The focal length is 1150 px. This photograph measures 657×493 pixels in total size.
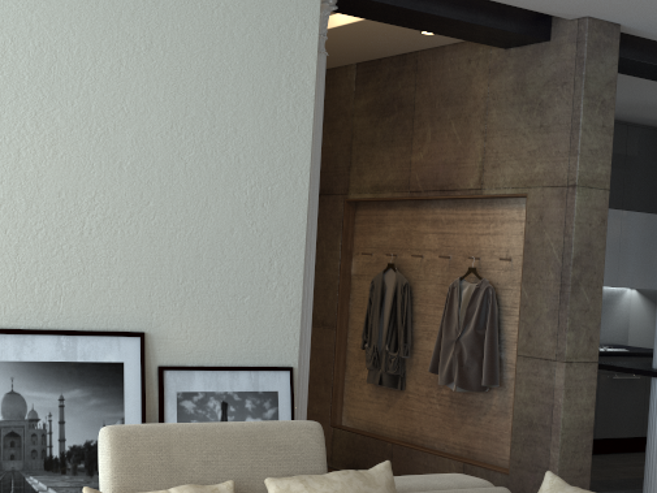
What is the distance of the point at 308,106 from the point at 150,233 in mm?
1030

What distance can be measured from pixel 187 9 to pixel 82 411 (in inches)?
72.5

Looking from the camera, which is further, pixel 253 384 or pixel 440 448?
pixel 440 448

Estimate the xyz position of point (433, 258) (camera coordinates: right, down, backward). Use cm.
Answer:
(71, 8, -779)

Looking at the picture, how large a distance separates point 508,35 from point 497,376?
2.05 m

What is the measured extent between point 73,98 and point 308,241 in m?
1.61

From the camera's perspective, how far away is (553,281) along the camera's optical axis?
6.66 metres

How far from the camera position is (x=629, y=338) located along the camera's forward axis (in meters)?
11.2

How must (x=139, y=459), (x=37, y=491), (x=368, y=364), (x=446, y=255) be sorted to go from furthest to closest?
(x=368, y=364) → (x=446, y=255) → (x=37, y=491) → (x=139, y=459)

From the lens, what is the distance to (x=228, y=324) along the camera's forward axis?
17.6 feet

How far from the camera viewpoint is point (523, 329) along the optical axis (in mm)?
6849

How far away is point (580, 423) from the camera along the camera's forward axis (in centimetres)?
662

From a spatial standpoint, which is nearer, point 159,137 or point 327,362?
point 159,137

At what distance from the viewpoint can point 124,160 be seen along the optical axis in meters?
5.08

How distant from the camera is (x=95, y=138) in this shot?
5.01 metres

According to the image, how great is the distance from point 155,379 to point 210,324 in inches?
14.2

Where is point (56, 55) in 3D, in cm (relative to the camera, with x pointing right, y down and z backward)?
(-114, -80, -491)

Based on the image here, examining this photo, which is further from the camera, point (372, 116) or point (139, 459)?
point (372, 116)

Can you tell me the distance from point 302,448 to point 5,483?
4.96 ft

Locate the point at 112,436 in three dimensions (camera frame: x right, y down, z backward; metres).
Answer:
(-0.66, 0.58, -3.51)

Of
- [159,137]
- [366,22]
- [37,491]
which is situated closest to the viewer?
[37,491]

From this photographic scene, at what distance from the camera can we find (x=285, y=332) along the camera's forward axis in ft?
18.2

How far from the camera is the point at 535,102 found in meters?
6.90
